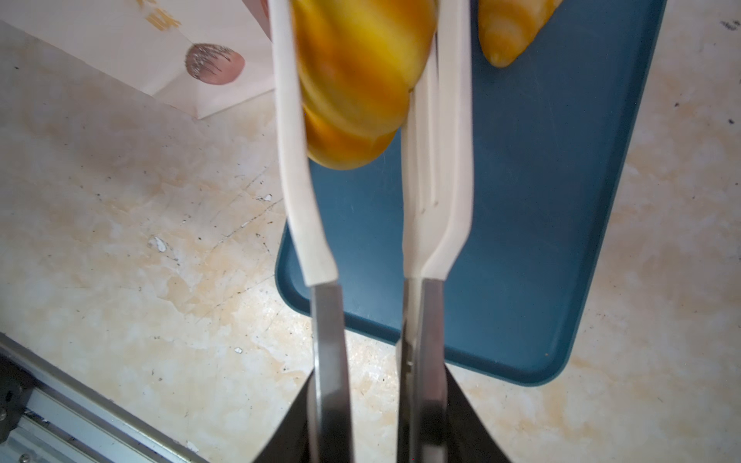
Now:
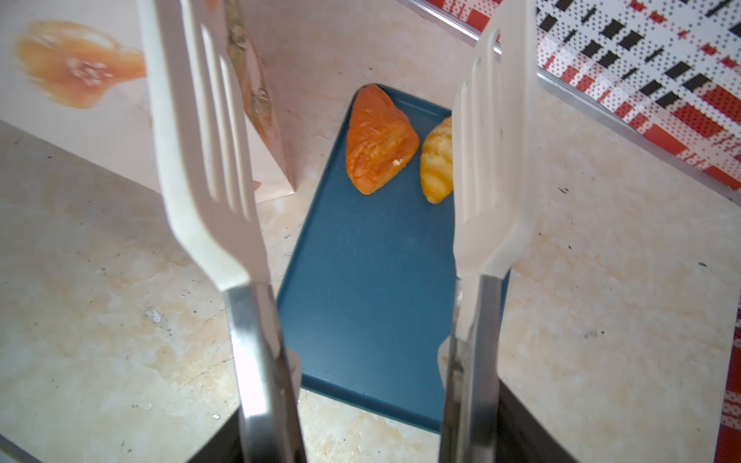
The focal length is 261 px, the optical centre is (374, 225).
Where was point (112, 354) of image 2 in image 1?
[125, 285]
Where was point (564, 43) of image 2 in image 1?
out of view
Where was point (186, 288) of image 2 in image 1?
[186, 212]
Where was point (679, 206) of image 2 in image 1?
out of view
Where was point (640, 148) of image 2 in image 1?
out of view
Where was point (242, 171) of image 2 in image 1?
moved
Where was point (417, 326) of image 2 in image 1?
[474, 248]
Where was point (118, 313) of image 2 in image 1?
[122, 242]
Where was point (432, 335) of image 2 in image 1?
[495, 259]
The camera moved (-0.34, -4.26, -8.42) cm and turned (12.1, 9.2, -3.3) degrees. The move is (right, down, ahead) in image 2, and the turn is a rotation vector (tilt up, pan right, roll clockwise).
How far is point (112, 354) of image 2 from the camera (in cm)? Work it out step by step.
In image 1: (125, 285)
Lens distortion: small, but non-square pixels can throw off triangulation
Depth ≈ 28.5 cm
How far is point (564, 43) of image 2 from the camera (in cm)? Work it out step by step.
In image 1: out of view, so can't triangulate
Depth ≈ 42.4 cm
